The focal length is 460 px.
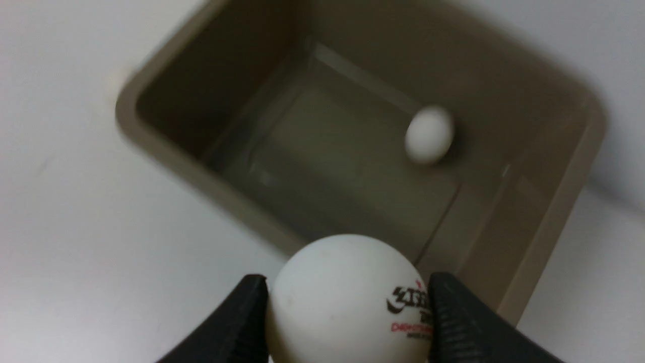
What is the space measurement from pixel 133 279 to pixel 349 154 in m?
0.207

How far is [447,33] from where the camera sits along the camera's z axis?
0.372 meters

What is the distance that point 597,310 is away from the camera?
37.8 cm

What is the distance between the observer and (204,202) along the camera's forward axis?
388mm

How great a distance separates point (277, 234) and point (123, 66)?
0.264 meters

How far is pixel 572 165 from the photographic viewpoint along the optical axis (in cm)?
31.9

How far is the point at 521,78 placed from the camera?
0.363 metres

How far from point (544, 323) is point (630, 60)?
21.0cm

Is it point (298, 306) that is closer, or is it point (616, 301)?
point (298, 306)

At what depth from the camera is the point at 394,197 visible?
0.403 metres

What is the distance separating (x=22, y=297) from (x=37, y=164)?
0.113 m

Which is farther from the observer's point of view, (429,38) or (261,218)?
(429,38)

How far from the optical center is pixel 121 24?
1.482ft

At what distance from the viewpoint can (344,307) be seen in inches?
3.75

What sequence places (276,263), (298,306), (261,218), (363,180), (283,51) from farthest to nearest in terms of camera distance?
(283,51) > (363,180) > (276,263) > (261,218) > (298,306)

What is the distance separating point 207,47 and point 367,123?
0.155m

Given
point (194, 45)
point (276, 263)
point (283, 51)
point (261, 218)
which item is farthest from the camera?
point (283, 51)

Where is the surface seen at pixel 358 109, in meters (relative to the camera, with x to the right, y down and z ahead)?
(0.024, -0.077, 0.433)

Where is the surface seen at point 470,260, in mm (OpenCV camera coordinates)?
(114, 58, 377)

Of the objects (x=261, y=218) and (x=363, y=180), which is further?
(x=363, y=180)

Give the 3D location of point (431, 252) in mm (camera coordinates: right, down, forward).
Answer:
(83, 53, 386)

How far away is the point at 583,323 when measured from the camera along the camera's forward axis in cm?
37.3

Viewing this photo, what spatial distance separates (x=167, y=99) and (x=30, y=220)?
0.509ft
